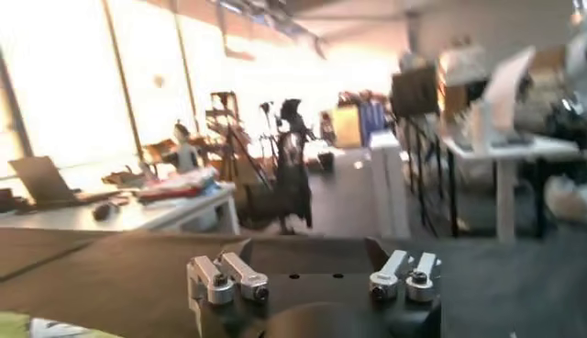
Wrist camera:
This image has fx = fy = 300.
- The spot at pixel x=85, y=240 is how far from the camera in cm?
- around 86 cm
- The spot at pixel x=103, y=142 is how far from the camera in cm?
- around 386 cm
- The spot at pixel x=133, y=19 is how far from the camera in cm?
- around 422 cm
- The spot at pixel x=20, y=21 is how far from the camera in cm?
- around 309 cm
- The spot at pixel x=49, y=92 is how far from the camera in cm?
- around 332 cm
